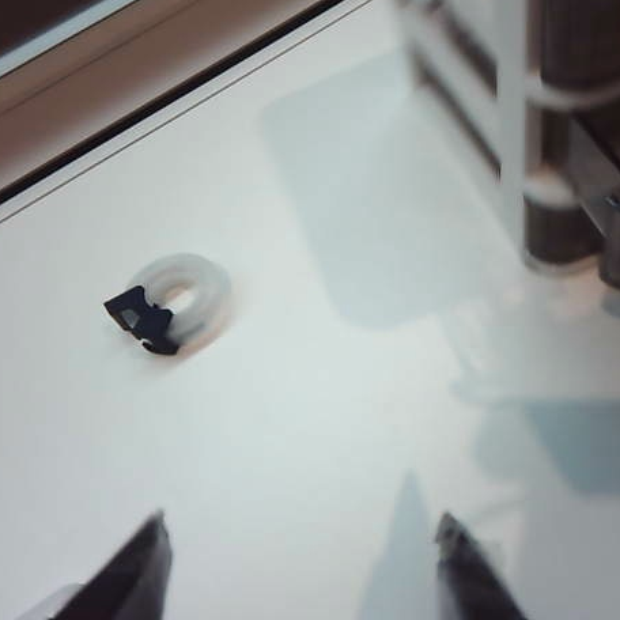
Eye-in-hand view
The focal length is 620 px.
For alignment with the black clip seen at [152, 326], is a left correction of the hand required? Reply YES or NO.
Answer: YES.
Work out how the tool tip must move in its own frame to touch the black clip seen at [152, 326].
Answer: Left by 9.3 cm, down by 7.7 cm, forward by 18.6 cm.
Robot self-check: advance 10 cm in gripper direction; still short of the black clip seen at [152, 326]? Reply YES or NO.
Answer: YES.
